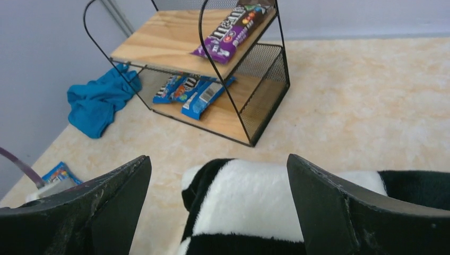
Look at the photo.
Give me the range from the camera to the purple candy bag seen at 238,26.
~31.2 centimetres
Looking at the image, how far left or right of the fingertips is the purple candy bag seen at 238,26?
Right by 2.3 centimetres
